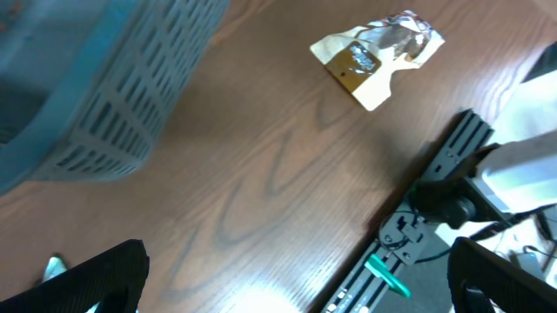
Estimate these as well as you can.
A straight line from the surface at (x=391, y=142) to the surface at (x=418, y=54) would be 0.159 m long.
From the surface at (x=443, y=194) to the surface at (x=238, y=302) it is 0.314 m.
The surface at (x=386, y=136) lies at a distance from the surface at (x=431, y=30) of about 0.210 m.
